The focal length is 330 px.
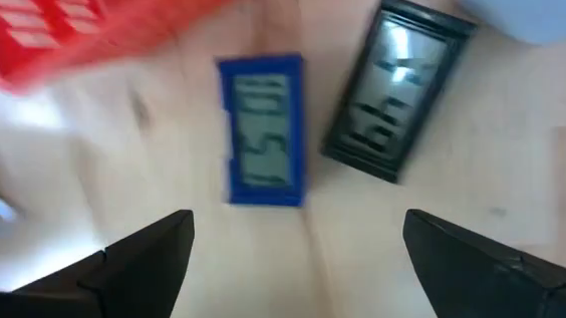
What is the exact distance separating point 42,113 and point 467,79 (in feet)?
0.663

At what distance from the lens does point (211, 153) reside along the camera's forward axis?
0.154 metres

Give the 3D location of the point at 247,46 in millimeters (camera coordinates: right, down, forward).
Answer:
(-16, -48, 141)

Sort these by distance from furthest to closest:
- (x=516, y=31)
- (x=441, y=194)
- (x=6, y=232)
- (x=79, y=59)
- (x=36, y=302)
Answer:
(x=6, y=232) > (x=441, y=194) > (x=516, y=31) > (x=79, y=59) > (x=36, y=302)

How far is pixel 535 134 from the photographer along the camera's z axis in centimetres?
12.9

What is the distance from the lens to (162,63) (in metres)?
0.149

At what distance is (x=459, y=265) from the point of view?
8.2cm

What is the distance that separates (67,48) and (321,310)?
153mm

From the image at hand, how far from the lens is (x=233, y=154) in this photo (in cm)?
13.9

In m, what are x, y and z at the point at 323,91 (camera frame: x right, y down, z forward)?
(0.017, -0.028, 0.139)

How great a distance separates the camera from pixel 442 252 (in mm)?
88

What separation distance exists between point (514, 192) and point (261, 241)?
4.39 inches

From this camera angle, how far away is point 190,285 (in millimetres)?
173

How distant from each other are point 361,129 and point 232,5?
0.076 m

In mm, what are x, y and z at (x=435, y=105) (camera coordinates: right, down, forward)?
(58, -20, 125)

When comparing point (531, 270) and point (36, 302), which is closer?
point (36, 302)

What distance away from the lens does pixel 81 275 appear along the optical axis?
0.060m

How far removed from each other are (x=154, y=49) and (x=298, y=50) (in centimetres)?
6.7

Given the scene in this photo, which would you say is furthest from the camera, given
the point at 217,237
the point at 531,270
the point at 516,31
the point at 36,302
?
the point at 217,237

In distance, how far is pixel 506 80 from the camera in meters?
0.127

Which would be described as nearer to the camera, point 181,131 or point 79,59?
point 79,59

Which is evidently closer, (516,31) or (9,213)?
(516,31)

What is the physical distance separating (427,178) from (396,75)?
1.82 inches
